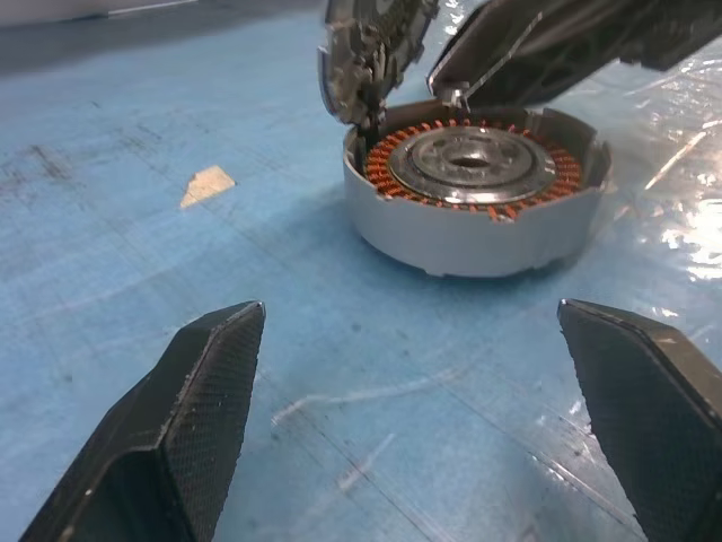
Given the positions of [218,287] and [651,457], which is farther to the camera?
[218,287]

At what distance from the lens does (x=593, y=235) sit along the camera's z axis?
0.574 feet

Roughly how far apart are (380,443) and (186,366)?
59 millimetres

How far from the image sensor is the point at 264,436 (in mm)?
114

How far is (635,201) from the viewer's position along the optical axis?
19.2cm

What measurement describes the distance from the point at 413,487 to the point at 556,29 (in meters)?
0.130

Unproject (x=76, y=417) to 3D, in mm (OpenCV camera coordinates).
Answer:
(-77, 38, 119)

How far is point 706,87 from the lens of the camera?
0.293 m

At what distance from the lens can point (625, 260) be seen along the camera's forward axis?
0.163m

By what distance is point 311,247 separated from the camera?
17.2cm

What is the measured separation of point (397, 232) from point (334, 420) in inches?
2.42

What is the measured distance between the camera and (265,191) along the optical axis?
8.06 inches

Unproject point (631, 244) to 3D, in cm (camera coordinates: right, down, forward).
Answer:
(10.3, -1.2, 17.0)

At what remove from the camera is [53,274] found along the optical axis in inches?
6.48

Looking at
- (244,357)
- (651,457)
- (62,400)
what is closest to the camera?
(651,457)

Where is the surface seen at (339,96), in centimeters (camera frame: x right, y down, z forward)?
(-0.8, -6.0, 14.9)

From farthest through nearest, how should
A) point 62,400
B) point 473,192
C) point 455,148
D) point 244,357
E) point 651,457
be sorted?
1. point 455,148
2. point 473,192
3. point 62,400
4. point 244,357
5. point 651,457

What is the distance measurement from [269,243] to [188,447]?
11.7 centimetres

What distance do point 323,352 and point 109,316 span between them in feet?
0.242

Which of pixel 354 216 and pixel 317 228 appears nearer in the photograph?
pixel 354 216

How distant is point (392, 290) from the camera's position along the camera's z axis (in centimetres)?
15.3

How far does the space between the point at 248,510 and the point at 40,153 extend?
24.5 centimetres

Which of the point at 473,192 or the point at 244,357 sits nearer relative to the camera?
the point at 244,357
